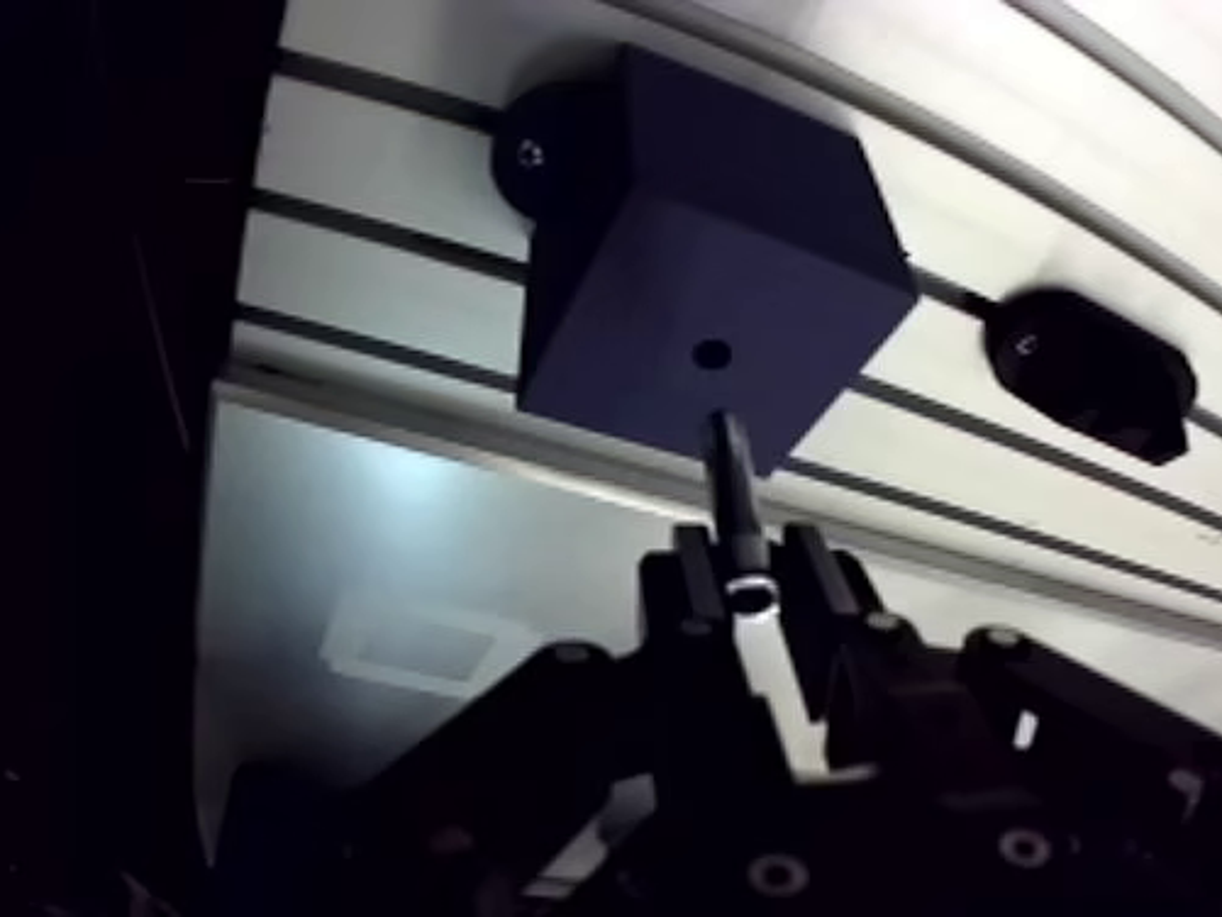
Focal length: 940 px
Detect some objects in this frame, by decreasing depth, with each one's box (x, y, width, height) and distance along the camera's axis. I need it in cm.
- black plastic part: [985, 288, 213, 175], 29.3 cm
- black plastic part: [490, 80, 117, 139], 24.3 cm
- dark blue box: [517, 49, 400, 427], 19.7 cm

